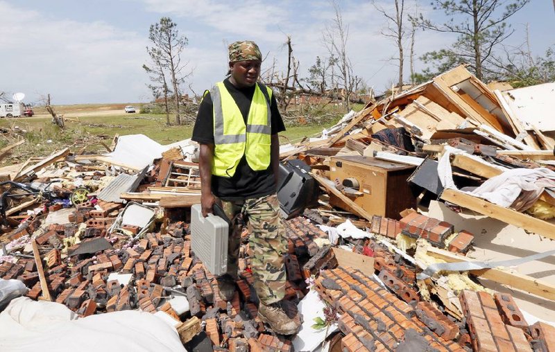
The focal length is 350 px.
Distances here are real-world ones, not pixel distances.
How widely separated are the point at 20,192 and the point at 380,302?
623 cm

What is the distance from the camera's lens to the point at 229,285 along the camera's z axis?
3.01 metres

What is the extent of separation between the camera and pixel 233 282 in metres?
3.02

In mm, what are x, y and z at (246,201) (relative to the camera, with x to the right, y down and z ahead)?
(-223, 183, 2555)

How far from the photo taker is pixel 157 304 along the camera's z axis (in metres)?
3.10

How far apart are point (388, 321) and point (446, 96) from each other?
5.43 m

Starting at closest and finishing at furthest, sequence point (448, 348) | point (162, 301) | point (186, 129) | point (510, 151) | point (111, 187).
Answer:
1. point (448, 348)
2. point (162, 301)
3. point (510, 151)
4. point (111, 187)
5. point (186, 129)

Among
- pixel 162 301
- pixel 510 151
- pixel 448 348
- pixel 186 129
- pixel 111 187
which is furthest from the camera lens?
pixel 186 129

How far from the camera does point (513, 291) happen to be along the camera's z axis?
297cm

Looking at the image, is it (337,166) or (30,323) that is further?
(337,166)

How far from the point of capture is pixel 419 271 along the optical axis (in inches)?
127

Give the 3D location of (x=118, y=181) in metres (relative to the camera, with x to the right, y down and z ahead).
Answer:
(-2.68, 0.10, 5.95)

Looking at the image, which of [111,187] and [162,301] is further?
[111,187]

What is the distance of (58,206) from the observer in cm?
568

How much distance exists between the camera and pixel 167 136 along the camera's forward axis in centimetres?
1672

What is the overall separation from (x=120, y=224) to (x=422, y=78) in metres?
15.2

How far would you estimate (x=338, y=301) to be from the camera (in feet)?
9.20

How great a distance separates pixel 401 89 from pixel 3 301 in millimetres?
17816

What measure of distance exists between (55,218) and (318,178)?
13.1 feet

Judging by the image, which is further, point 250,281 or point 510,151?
point 510,151

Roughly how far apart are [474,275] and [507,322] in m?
0.56

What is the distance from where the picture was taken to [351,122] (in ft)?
26.3

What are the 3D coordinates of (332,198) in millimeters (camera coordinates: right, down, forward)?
(771, 315, 4945)
